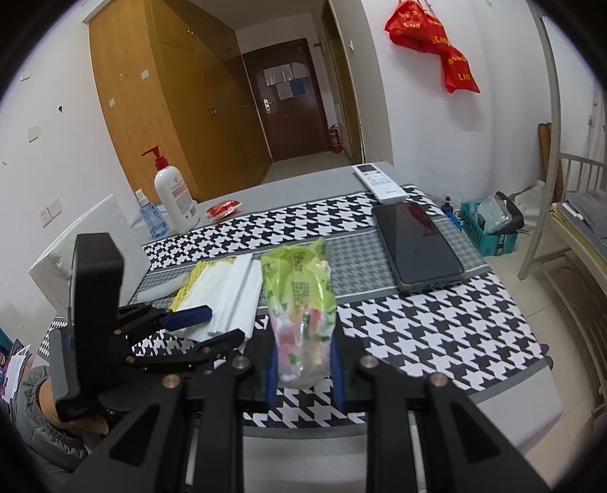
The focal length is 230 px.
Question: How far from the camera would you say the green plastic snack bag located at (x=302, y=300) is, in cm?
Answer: 11.1 cm

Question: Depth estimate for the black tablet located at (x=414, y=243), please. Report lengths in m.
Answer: 0.249 m

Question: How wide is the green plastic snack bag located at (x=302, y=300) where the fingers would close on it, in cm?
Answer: 3.3 cm

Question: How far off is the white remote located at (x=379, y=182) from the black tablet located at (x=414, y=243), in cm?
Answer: 17.5 cm

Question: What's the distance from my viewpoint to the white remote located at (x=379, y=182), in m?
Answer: 0.380 m

